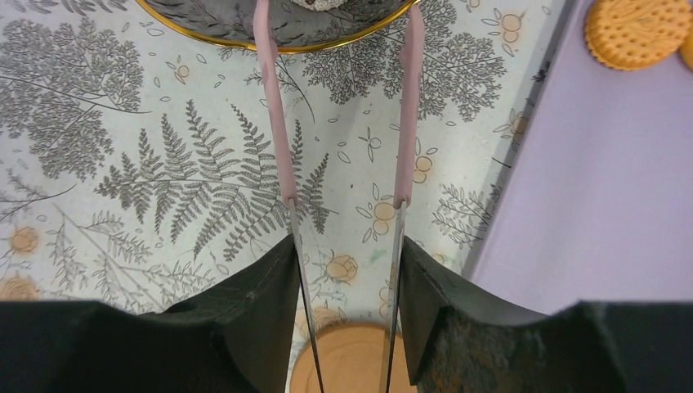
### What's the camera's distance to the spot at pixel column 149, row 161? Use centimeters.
About 22.9cm from the camera.

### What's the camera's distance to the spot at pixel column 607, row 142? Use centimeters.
About 19.9cm from the camera.

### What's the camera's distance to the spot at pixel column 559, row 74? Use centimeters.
About 20.0cm from the camera.

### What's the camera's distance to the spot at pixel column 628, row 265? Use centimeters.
About 20.0cm from the camera.

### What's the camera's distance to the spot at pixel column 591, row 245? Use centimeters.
About 20.2cm from the camera.

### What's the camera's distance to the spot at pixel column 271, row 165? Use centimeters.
About 22.1cm from the camera.

